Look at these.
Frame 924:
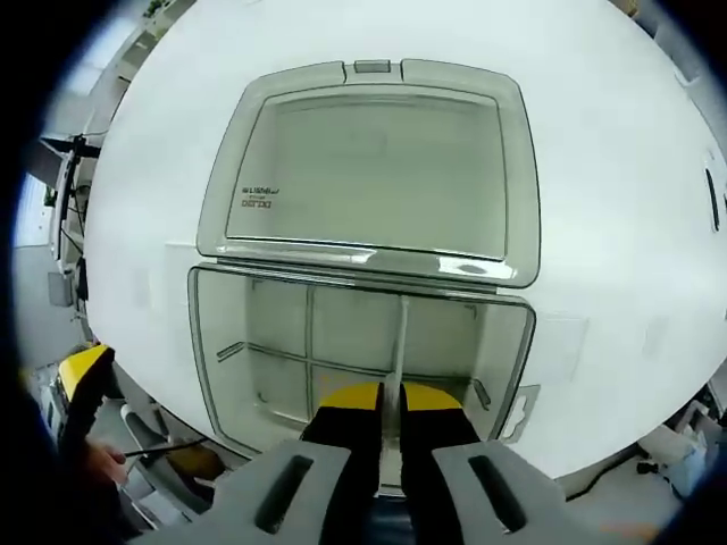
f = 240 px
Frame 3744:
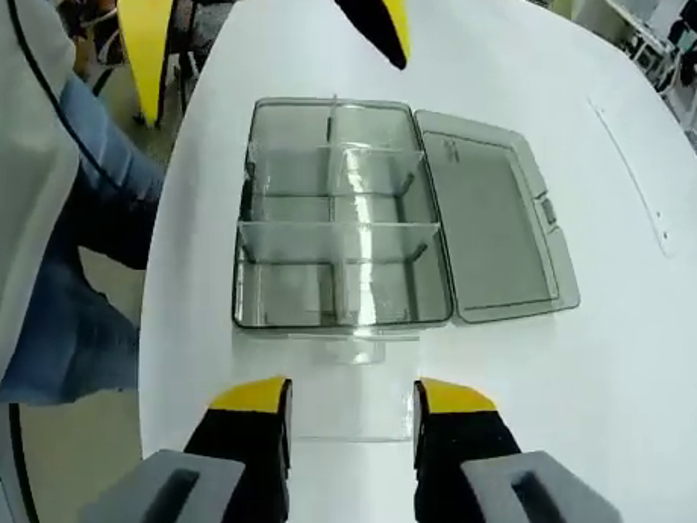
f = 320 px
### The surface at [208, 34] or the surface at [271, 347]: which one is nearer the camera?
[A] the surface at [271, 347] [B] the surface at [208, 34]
A

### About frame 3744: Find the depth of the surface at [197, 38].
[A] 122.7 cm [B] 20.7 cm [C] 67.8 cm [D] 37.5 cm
C

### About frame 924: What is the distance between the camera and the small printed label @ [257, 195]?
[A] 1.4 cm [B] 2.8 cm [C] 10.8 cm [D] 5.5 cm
C

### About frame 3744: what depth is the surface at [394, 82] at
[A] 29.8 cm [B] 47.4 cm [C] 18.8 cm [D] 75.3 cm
A

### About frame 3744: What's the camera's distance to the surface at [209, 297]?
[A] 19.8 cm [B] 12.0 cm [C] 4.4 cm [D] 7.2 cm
A

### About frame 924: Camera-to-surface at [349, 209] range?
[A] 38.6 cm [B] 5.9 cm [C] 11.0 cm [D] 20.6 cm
C

